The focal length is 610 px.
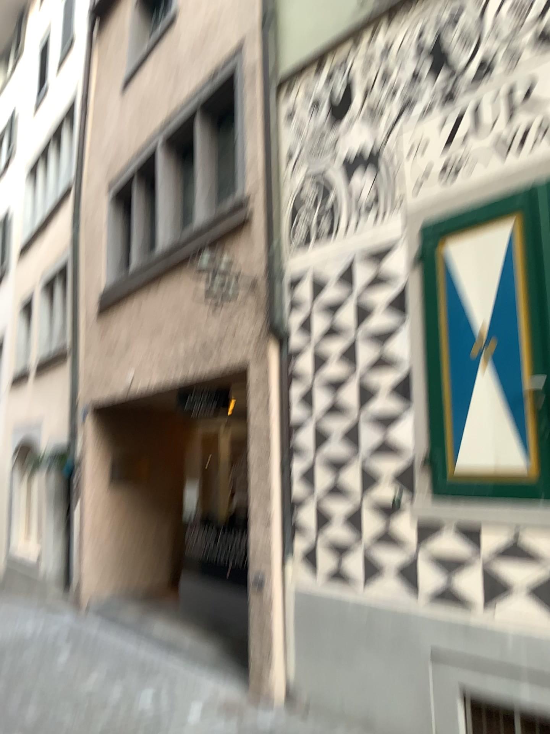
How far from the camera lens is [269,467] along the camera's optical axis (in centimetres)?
446

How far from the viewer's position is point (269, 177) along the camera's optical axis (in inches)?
187

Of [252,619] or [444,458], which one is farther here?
[252,619]

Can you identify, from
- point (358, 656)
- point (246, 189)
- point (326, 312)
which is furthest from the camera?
point (246, 189)

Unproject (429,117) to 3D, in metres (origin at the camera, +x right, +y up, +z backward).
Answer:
(0.92, 1.49, -3.69)

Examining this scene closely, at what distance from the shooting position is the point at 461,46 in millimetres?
3547

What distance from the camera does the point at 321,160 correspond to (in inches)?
172

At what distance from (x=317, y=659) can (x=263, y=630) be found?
0.55 m

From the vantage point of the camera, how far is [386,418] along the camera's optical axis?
3752 millimetres

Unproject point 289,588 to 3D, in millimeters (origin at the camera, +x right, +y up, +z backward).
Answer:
(91, -1534, -4227)

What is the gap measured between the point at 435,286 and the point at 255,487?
2.05 m

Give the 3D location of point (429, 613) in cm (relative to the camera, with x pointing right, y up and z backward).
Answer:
(84, -135, -334)

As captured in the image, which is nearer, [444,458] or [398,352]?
[444,458]

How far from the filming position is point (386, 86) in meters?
3.95

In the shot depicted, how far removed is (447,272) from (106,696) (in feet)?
12.3

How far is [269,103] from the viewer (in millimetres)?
4824

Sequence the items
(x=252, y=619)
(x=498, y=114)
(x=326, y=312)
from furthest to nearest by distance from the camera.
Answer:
1. (x=252, y=619)
2. (x=326, y=312)
3. (x=498, y=114)

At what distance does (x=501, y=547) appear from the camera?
3105 millimetres

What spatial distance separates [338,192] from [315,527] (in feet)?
7.48

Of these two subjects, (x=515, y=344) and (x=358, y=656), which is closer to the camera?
(x=515, y=344)

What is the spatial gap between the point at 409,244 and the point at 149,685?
3.67 meters

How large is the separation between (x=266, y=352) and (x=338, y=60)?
2.12 meters

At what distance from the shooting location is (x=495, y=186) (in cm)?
336
